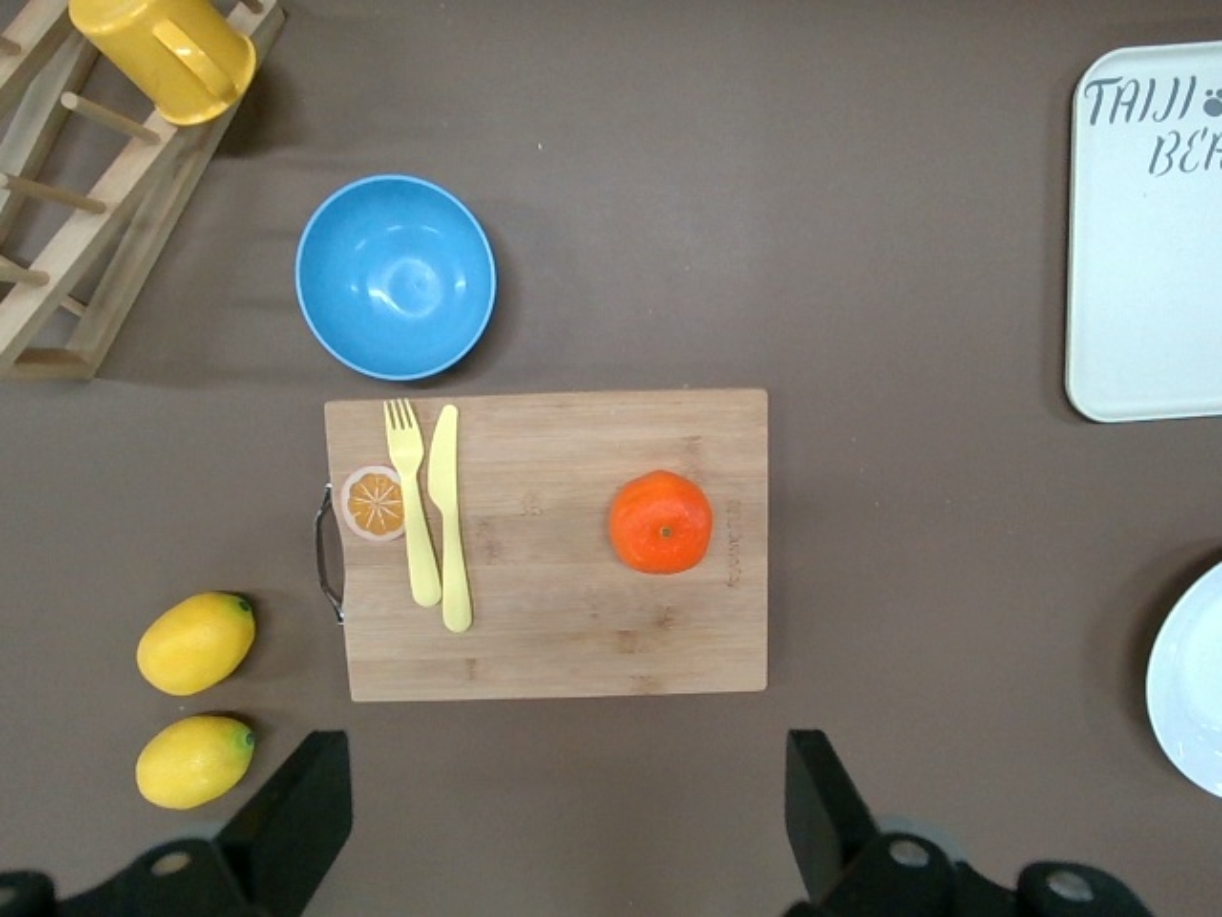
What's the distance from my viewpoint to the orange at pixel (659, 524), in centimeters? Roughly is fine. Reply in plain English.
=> The camera is separated from the orange at pixel (659, 524) by 50 cm.
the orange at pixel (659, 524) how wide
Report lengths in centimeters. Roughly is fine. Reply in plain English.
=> The orange at pixel (659, 524) is roughly 7 cm across.
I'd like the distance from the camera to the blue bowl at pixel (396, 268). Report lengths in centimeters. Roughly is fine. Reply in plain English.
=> The blue bowl at pixel (396, 268) is at a depth of 53 cm.
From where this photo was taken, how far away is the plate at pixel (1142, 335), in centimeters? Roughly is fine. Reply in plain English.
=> From the viewpoint of this photo, the plate at pixel (1142, 335) is 55 cm away.
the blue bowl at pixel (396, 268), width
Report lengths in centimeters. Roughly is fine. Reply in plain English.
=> The physical width of the blue bowl at pixel (396, 268) comes out to 13 cm.
